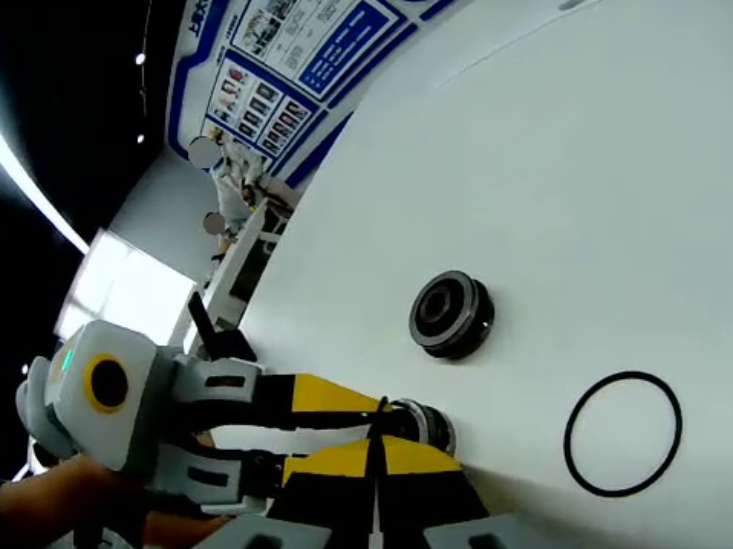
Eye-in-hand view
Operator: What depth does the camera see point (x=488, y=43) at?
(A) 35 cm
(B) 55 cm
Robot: (A)
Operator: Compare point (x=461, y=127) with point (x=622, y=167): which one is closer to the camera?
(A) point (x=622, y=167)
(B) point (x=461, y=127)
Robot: (A)
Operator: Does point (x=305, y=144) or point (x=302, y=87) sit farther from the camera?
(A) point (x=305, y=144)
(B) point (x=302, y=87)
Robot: (A)
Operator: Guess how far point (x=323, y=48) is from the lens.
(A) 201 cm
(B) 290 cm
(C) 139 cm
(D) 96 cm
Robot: (A)
